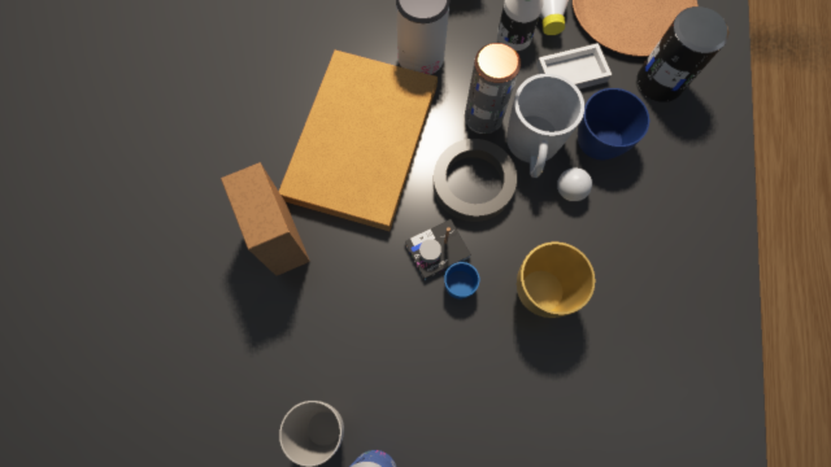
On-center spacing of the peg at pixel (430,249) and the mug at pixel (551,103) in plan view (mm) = 217
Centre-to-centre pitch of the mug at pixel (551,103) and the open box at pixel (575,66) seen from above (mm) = 120
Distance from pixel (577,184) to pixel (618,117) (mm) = 132
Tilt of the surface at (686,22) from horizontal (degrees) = 2
